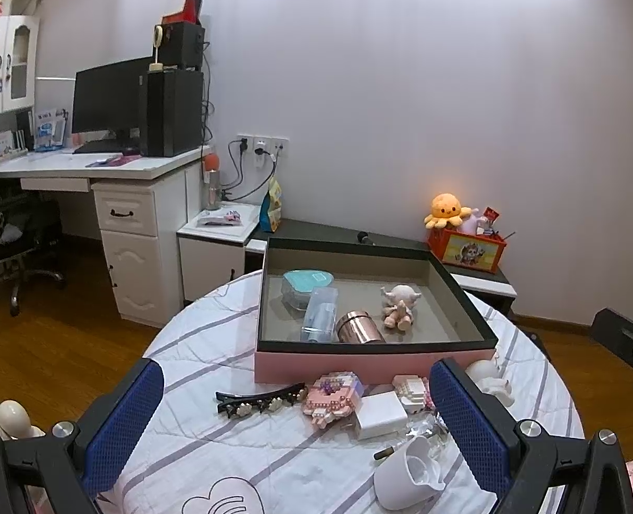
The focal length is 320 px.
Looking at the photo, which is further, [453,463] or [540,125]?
[540,125]

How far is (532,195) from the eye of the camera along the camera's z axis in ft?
4.464

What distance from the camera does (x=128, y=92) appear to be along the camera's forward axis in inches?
46.88

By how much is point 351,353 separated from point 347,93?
4.194 ft

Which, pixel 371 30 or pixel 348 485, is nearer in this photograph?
pixel 348 485

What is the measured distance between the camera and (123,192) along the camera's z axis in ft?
3.299

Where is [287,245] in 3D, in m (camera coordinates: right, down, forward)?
(-0.045, -0.019, 0.500)

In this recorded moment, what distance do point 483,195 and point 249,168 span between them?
114.1 centimetres

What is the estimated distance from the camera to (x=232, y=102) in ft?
4.414

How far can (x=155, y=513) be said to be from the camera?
0.536ft

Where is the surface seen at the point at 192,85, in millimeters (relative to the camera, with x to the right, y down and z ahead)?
(-516, -742, 1161)

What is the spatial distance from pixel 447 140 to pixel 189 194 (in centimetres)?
118.0

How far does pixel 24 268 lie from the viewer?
1.266 m

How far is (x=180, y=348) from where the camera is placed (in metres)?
0.332

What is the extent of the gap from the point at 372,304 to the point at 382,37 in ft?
4.122

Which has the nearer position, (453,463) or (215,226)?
(453,463)

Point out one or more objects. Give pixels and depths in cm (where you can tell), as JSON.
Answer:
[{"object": "black hair clip", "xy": [259, 400], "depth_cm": 28.1}, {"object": "clear container", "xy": [321, 313]}, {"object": "copper tin", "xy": [358, 327], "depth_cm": 34.6}, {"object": "white plug adapter", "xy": [261, 147], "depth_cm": 142.3}, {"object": "white charger", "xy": [379, 414], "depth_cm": 27.4}, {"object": "office chair", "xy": [14, 237]}]

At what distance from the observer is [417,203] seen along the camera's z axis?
1469mm
